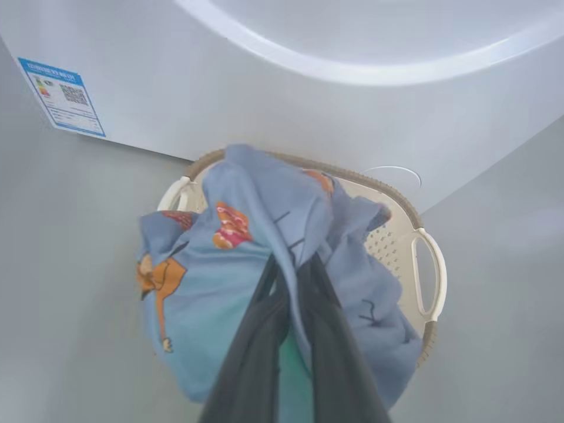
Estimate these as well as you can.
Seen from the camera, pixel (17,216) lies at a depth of 0.34 m.
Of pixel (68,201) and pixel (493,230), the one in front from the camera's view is pixel (68,201).
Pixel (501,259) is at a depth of 0.49 m.
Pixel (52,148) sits 0.38 m from the camera.
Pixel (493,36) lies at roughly 0.22 m from the camera.
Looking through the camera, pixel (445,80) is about 0.25 m away.
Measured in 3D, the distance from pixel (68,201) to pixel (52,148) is 0.08 m.
